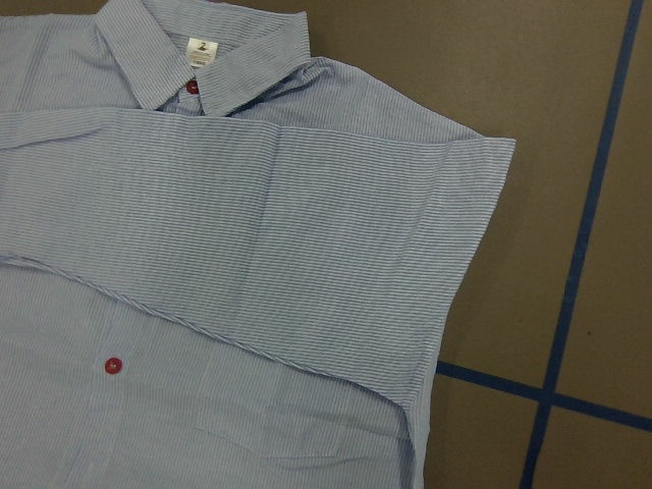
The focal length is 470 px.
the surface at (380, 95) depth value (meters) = 0.399
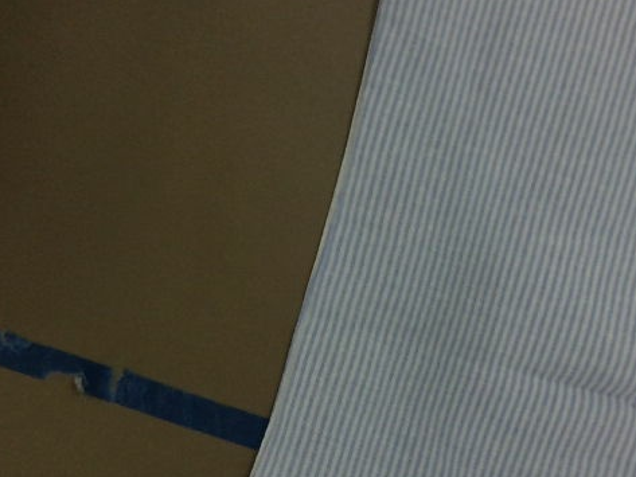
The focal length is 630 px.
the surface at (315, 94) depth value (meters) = 0.184
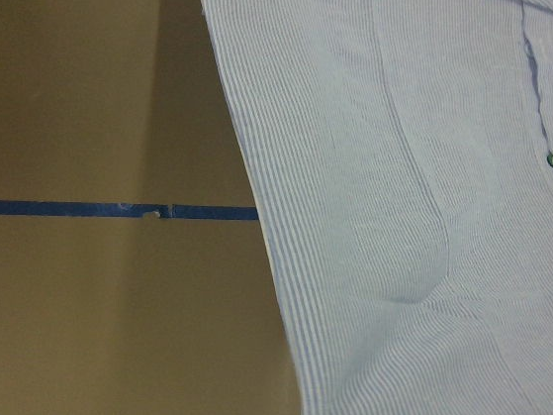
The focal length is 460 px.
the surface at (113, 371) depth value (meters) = 0.339
